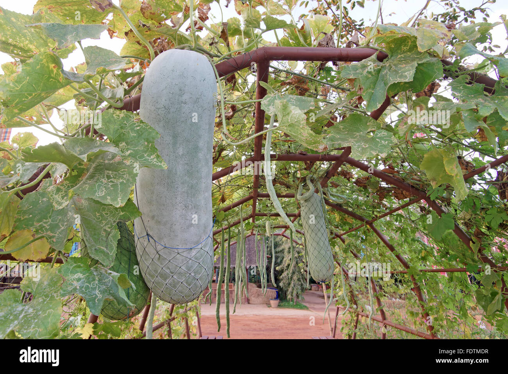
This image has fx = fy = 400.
Prompt: The long bean pod at <227, 280> is how far from the camera?
[A] 35.0 inches
[B] 58.1 inches
[C] 96.5 inches
Response: [C]

Prompt: 20 inches — is the hanging wax gourd at <183, 177> closer than that to the camera?
[A] No
[B] Yes
Response: [A]

Prompt: I need to know which is nearer the camera, pixel <22, 19> or pixel <359, 137>.
[A] pixel <359, 137>
[B] pixel <22, 19>
Response: [B]

Prompt: How far apart are the hanging wax gourd at <183, 177> and pixel <359, 137> in real space, point to point?
[A] 12.2 inches
[B] 102.1 inches
[C] 50.3 inches
[D] 24.8 inches
Response: [D]

Prompt: Estimate depth: pixel <187, 134>.
[A] 23.8 inches
[B] 46.2 inches
[C] 174.0 inches
[D] 89.6 inches
Response: [B]

